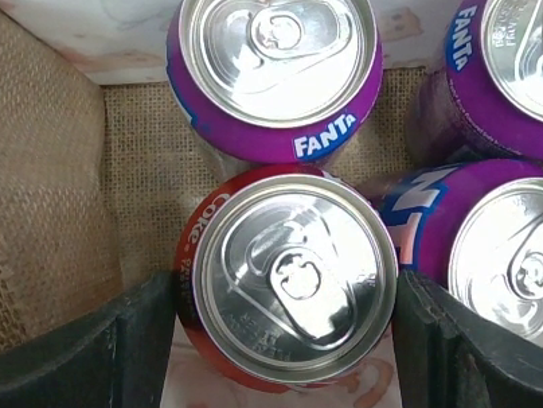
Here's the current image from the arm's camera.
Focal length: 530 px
how far do the fingers have to go forward to get to the purple soda can located at (276, 47)
A rough figure will do.
46 mm
teleop check: sideways distance from claw to the purple soda can located at (276, 47)? A rough figure will do.
2 mm left
